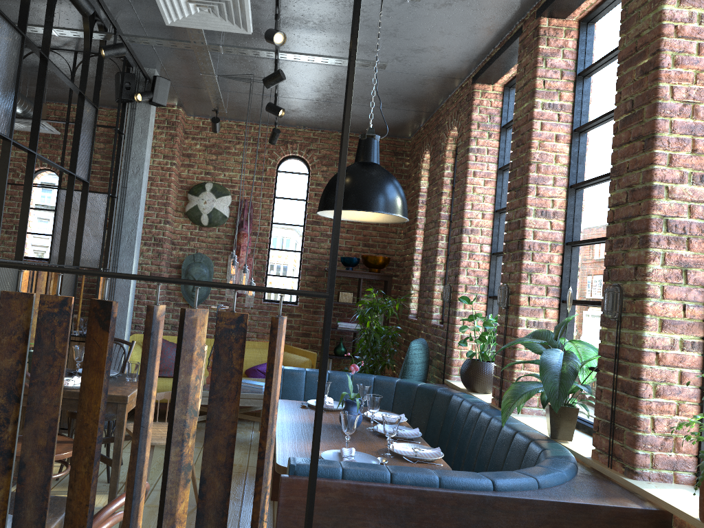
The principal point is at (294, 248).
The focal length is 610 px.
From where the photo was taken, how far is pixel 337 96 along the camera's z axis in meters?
5.94

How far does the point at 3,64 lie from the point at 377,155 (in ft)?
6.77

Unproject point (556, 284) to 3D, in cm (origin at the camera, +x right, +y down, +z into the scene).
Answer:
(155, 22, 359)

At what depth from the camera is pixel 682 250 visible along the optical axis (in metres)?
2.39

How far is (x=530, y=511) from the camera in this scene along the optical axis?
208cm

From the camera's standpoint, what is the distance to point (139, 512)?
1.13 m

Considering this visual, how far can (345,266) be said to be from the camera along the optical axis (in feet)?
22.4

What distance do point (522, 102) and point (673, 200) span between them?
1600 mm

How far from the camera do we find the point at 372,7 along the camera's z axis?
402 centimetres

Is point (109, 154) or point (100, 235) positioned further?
point (109, 154)

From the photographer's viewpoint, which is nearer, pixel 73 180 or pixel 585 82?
pixel 585 82

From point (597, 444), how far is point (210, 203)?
5.11 meters

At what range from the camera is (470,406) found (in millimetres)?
3744

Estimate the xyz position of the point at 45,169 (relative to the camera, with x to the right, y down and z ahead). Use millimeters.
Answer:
(-2945, -931, 7146)

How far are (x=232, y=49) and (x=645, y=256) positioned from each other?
3.29 m

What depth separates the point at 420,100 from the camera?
5.83 metres

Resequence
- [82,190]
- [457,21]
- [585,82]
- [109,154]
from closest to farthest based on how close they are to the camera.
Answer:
1. [585,82]
2. [457,21]
3. [82,190]
4. [109,154]

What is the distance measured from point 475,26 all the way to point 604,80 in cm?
107

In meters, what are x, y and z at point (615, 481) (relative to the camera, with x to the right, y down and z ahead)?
(1.27, 0.92, 2.40)

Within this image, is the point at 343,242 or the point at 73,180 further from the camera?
the point at 343,242

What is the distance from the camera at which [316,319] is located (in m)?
7.06

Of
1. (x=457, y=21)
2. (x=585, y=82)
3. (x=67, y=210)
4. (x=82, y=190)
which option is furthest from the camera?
(x=82, y=190)

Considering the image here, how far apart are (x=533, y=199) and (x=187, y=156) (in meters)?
4.49
